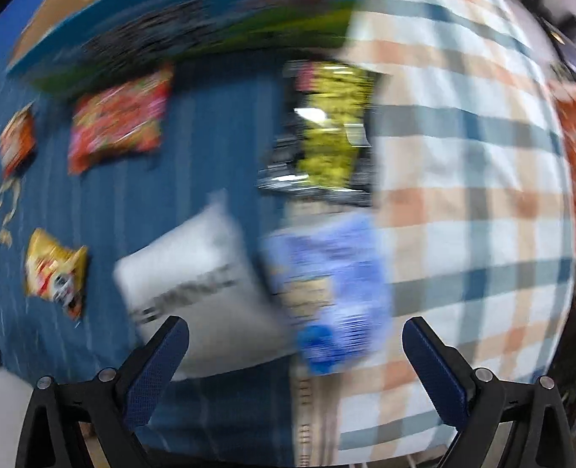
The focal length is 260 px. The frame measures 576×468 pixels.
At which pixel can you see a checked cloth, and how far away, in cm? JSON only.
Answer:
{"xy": [467, 168], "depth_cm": 17.3}

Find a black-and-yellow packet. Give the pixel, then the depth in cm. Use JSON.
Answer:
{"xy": [327, 135], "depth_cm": 17.5}

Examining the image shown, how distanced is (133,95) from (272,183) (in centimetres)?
15.1

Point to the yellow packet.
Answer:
(56, 274)

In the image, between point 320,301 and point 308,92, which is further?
point 308,92

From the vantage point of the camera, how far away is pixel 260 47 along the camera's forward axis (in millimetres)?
179

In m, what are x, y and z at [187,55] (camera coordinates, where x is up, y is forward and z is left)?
(0.158, 0.178, 0.089)

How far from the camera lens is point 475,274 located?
17.5 cm

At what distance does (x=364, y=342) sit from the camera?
130mm

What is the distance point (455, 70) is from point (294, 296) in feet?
0.79

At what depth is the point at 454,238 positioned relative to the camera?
17.6 centimetres

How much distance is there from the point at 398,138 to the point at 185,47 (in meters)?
0.19

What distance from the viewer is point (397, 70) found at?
17.3cm

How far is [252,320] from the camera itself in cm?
14.3

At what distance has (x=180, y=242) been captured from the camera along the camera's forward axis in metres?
0.14

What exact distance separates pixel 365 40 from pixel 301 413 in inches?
12.78

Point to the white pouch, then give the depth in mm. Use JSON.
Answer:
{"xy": [196, 278], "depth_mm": 134}

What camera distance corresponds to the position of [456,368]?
0.07m

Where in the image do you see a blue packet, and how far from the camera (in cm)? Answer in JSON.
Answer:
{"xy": [335, 278], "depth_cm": 12.9}

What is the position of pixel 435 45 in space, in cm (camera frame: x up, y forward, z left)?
(18.1, 16.9, -13.7)

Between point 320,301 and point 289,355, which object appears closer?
point 320,301

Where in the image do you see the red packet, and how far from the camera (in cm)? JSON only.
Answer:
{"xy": [119, 122], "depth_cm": 17.4}
